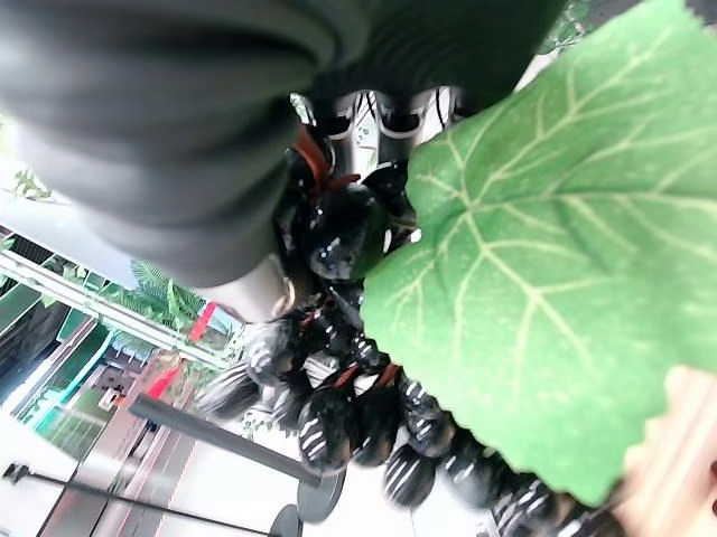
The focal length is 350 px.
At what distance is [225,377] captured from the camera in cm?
15.1

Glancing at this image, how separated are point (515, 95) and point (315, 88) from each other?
42mm

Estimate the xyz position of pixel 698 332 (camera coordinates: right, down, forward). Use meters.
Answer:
(0.050, 0.007, 0.050)

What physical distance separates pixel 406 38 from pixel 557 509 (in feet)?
0.443

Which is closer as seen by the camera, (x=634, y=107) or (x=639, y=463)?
(x=634, y=107)

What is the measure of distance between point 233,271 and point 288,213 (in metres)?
0.027

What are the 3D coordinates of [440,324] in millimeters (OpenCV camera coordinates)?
(19, 8, 69)

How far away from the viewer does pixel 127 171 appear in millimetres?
53

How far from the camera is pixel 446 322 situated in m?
0.068

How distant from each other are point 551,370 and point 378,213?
0.057 m

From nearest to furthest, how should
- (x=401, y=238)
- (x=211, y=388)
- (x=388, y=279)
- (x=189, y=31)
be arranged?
(x=189, y=31) < (x=388, y=279) < (x=401, y=238) < (x=211, y=388)

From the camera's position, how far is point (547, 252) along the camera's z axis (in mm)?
57

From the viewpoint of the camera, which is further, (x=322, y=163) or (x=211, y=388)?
(x=211, y=388)

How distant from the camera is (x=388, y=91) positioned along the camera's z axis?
8.1 cm

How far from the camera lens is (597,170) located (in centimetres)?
5.4

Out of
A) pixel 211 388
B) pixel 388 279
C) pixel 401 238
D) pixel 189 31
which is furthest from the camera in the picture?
pixel 211 388

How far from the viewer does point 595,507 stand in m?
0.104

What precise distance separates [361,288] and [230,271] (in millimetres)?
39

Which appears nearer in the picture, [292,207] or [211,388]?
[292,207]

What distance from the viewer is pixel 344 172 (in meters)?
0.130

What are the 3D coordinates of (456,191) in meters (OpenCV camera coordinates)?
(0.023, -0.019, 0.072)

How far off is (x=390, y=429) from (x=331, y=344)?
0.038m

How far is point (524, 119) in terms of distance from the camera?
6.4 cm
